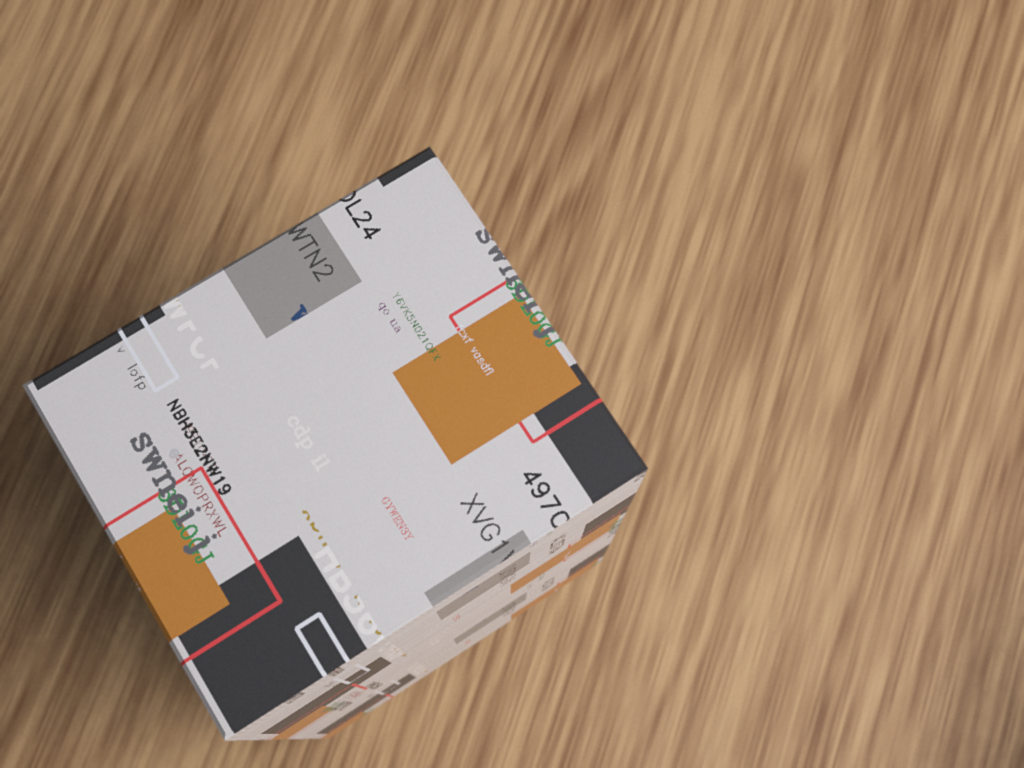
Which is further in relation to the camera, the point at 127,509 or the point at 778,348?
the point at 778,348

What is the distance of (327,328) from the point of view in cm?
22.7

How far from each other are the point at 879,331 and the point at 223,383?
0.20 metres

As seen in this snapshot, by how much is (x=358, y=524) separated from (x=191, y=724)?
14.1 centimetres

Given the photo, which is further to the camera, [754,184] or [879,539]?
[754,184]

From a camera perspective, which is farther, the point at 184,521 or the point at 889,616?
the point at 889,616

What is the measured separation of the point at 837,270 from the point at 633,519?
0.09m

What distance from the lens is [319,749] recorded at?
0.33 meters

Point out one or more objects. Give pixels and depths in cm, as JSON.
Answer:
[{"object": "box", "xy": [342, 457], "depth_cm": 22.2}]

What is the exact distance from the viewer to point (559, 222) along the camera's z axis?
366mm

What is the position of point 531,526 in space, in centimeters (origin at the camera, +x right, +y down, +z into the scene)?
(0.3, 2.3, 21.9)

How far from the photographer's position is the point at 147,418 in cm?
22.3

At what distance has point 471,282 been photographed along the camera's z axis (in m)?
0.23

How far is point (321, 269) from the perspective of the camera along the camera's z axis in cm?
23.0

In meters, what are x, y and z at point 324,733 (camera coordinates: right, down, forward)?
(-0.043, 0.081, 0.311)

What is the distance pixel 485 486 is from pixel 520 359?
0.02m

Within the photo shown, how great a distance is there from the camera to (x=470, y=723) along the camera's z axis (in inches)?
13.12

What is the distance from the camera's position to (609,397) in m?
0.35
